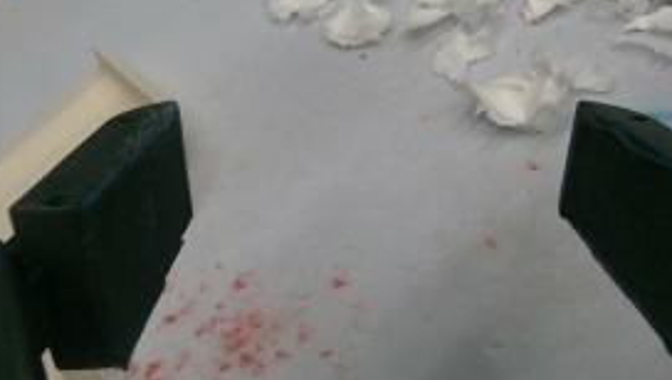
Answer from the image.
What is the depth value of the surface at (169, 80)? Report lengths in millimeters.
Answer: Roughly 240 mm from the viewpoint.
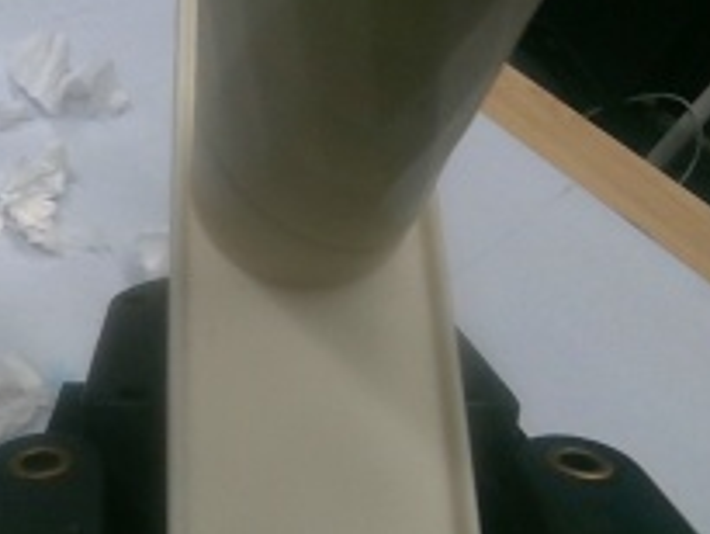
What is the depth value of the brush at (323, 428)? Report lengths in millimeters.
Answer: Roughly 77 mm from the viewpoint.
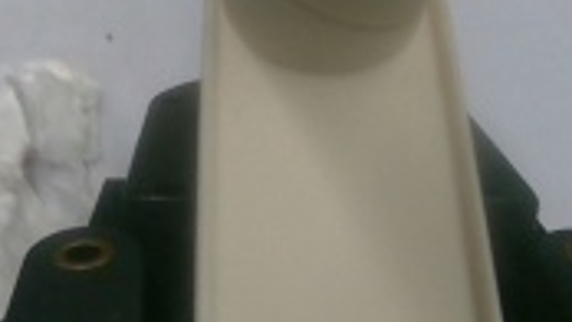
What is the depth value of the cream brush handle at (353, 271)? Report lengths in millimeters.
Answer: Roughly 75 mm from the viewpoint.
